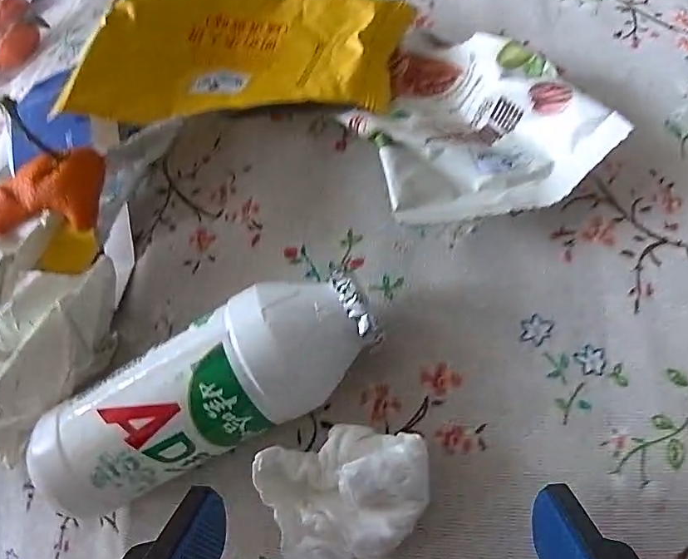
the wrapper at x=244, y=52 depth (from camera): 0.179 m
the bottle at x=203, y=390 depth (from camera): 0.121 m
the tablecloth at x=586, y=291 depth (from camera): 0.139 m
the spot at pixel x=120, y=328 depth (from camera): 0.178 m
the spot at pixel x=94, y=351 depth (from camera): 0.148 m
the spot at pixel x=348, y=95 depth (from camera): 0.163 m
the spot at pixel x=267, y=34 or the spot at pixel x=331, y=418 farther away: the spot at pixel x=267, y=34
